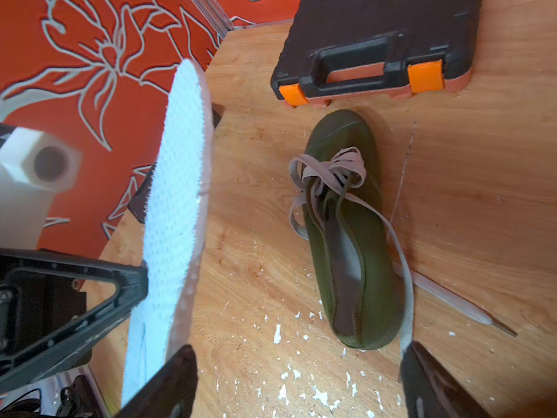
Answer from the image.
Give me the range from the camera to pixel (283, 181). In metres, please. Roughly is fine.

About 0.41 m from the camera.

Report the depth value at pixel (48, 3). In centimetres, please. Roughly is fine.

The depth is 50 cm.

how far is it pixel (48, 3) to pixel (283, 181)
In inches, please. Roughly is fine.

It's about 20 in.

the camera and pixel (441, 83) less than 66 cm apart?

Yes

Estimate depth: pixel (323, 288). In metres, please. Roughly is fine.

Maybe 0.26 m.

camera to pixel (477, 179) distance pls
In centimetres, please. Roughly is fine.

Estimated at 26 cm.

